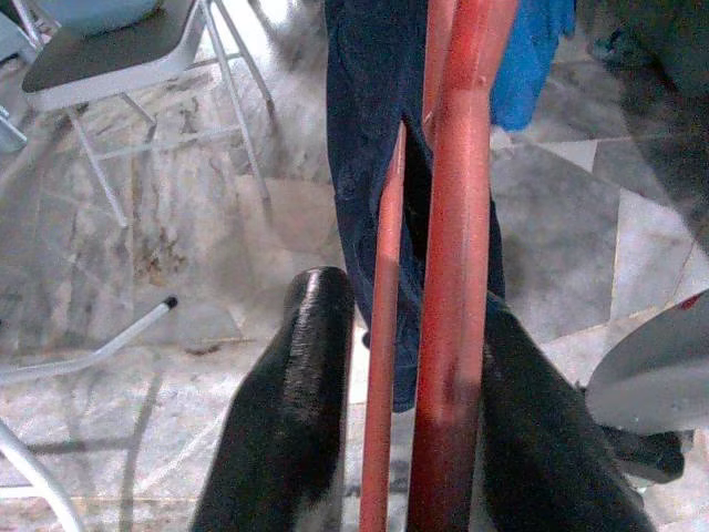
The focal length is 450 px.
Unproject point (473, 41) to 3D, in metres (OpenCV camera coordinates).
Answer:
(0.018, -0.034, 0.068)

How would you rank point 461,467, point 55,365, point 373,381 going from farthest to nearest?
1. point 55,365
2. point 373,381
3. point 461,467

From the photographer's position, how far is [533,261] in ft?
3.073

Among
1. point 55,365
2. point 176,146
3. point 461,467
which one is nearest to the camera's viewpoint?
point 461,467

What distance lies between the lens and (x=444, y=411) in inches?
2.49

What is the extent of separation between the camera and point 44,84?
0.868 metres

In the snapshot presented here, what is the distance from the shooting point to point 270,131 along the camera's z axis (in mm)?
1280

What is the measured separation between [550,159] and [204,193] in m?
0.871

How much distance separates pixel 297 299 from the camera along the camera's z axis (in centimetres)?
8.1

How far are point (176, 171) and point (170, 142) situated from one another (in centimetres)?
10.1

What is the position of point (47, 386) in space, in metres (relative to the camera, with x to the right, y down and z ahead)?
(-0.665, 0.258, 0.958)

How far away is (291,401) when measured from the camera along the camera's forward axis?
6.0 cm

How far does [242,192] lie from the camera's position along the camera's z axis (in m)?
1.162

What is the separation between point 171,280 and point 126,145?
0.563 metres

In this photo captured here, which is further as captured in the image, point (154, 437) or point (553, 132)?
point (553, 132)

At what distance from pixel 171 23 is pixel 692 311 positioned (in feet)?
3.310

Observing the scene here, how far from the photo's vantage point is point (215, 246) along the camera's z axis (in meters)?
1.074

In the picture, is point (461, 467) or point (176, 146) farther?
point (176, 146)

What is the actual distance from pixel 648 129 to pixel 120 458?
4.462ft

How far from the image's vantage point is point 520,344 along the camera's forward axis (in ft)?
0.228

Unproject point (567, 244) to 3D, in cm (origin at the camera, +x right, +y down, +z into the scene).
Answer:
(44.2, -4.5, 94.4)

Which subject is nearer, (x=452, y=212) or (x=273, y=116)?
(x=452, y=212)

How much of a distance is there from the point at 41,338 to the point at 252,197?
579mm
